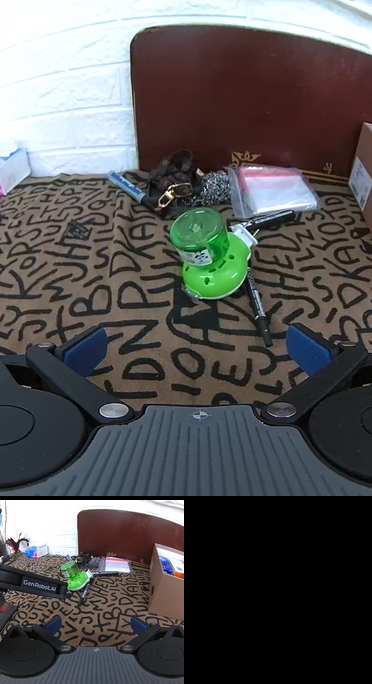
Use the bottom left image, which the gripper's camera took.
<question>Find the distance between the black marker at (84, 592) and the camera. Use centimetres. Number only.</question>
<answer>27.9</answer>
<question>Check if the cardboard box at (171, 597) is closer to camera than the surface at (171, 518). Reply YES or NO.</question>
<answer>YES</answer>
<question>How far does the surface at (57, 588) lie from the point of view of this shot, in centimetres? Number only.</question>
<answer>10.5</answer>
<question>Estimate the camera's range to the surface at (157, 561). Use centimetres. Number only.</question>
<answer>22.5</answer>
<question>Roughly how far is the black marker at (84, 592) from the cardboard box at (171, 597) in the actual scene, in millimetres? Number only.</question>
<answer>214</answer>
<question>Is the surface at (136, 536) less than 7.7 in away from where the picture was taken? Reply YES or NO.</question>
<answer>NO</answer>
